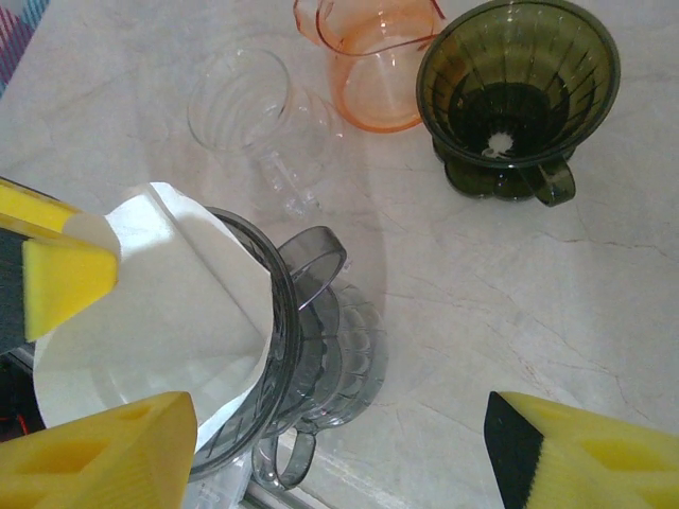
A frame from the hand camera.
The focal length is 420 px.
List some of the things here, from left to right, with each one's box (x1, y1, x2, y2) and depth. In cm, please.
1. white paper coffee filter: [34, 183, 274, 451]; 15.6 cm
2. clear glass mug: [188, 40, 344, 217]; 39.5 cm
3. orange glass pitcher: [294, 0, 445, 133]; 36.3 cm
4. green glass coffee dripper: [417, 0, 621, 206]; 28.5 cm

